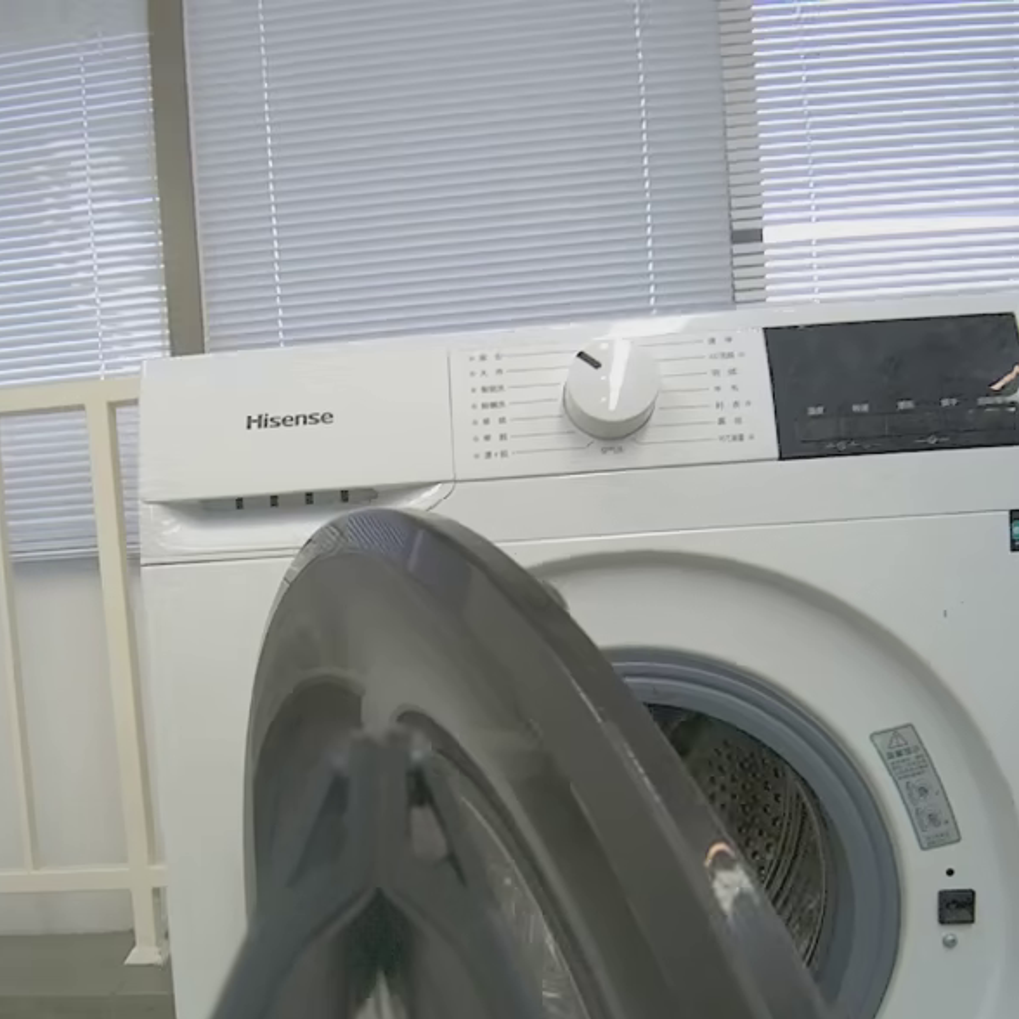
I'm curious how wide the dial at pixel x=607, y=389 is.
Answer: The dial at pixel x=607, y=389 is roughly 53mm across.
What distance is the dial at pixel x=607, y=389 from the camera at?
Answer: The distance from the camera to the dial at pixel x=607, y=389 comes out to 487mm.
